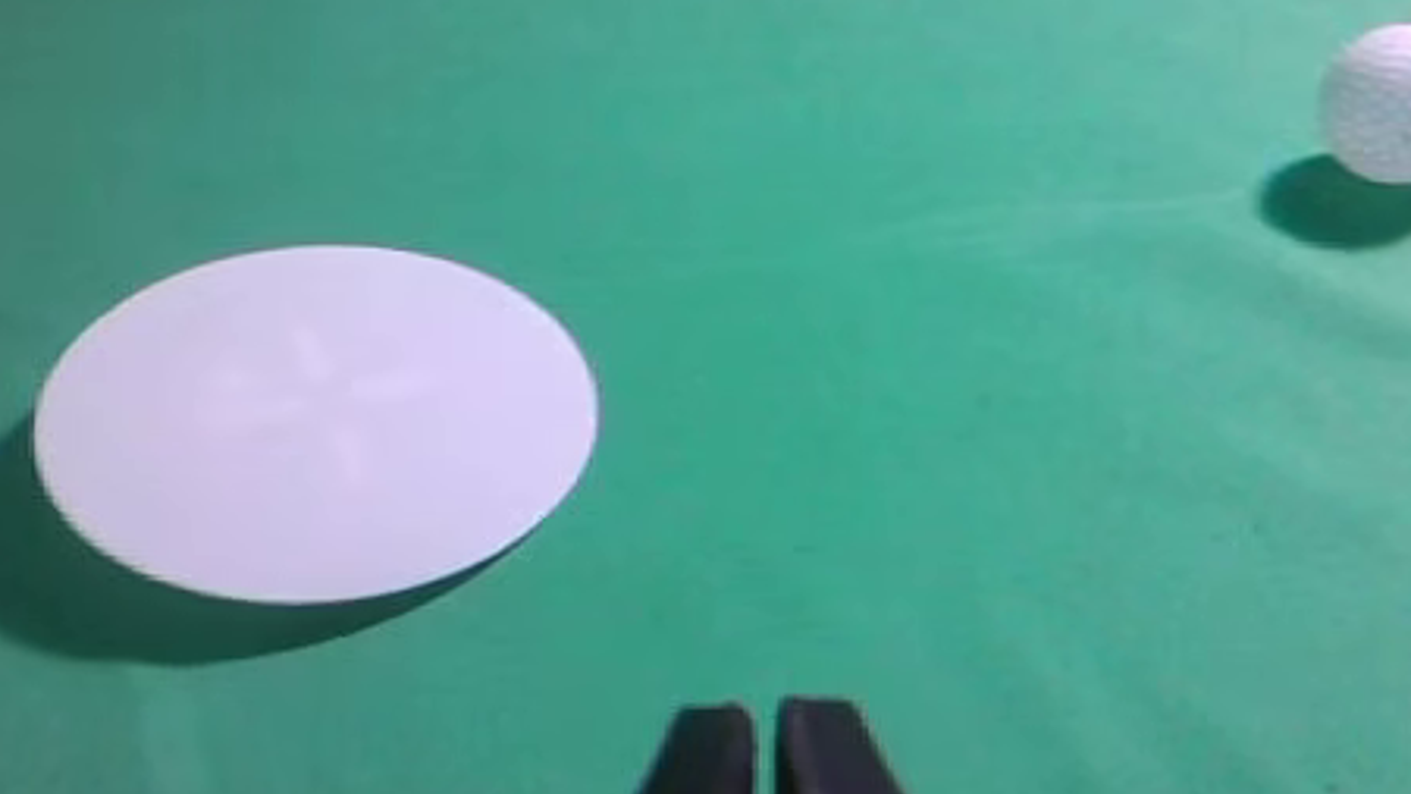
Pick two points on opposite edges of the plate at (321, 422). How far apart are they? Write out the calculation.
Real size ≈ 11.9 cm
Edges: (36, 425), (597, 425)
Size in the image = 597 − 36 = 561 px
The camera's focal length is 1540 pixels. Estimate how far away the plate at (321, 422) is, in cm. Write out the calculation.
Distance from the camera = focal length × real size / size in the image = 1540 × 11.9 / 561 = 32.7 cm
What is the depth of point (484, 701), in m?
0.285
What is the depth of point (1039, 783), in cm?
26.7
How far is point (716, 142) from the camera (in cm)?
43.8
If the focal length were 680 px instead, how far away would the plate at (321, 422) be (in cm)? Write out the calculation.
Distance from the camera = focal length × real size / size in the image = 680 × 11.9 / 561 = 14.4 cm
